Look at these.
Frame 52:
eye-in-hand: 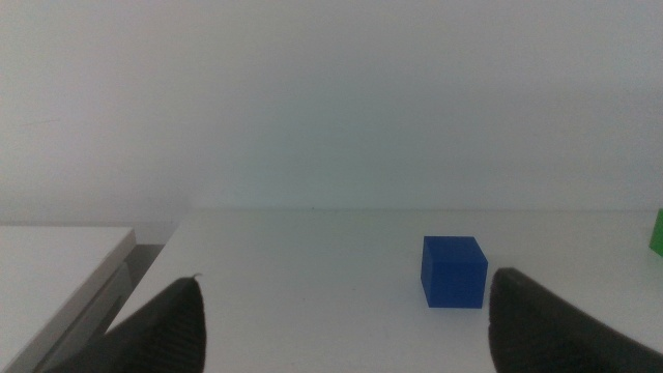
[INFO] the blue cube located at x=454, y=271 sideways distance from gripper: right: 11 centimeters
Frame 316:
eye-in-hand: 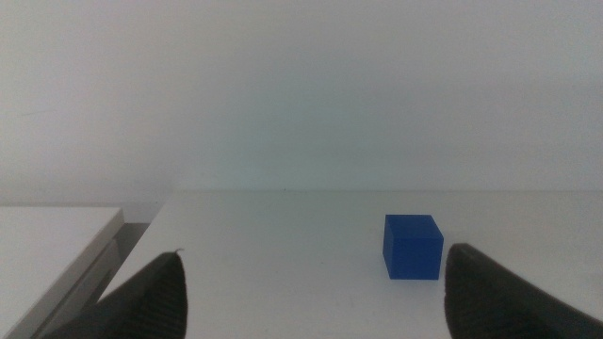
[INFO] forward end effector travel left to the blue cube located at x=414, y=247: 28 centimeters
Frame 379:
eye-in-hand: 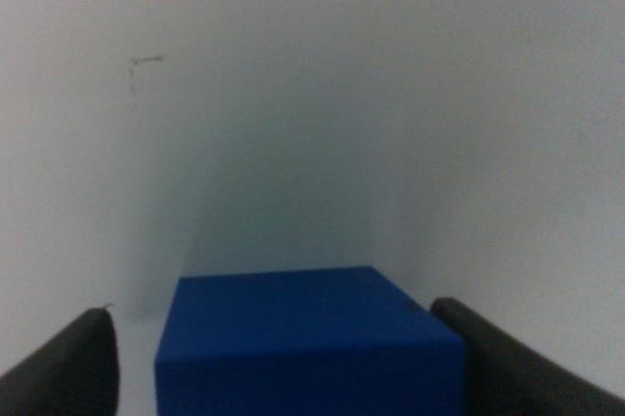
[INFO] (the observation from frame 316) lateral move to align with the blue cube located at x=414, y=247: right: 11 centimeters
